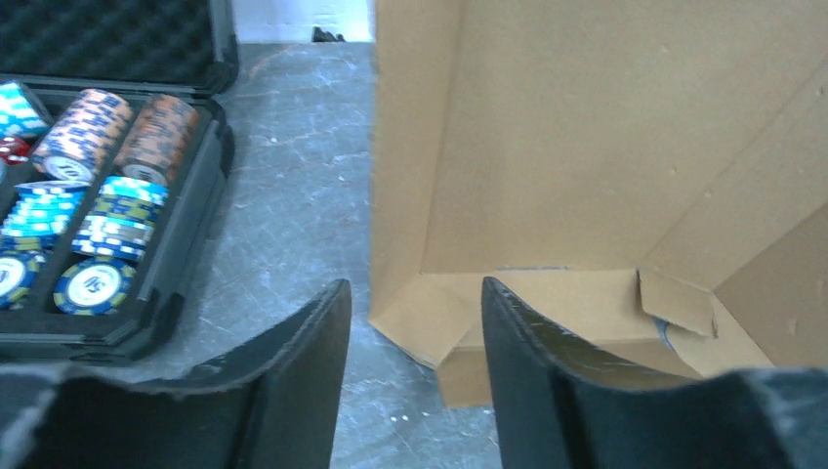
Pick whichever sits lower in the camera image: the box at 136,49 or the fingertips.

The fingertips.

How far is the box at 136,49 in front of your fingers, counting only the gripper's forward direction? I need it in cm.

26 cm.

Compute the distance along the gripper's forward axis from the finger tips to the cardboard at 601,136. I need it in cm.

11 cm.

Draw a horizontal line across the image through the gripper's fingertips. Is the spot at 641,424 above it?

No.

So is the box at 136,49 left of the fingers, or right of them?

Left.

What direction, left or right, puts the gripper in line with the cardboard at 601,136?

Right.

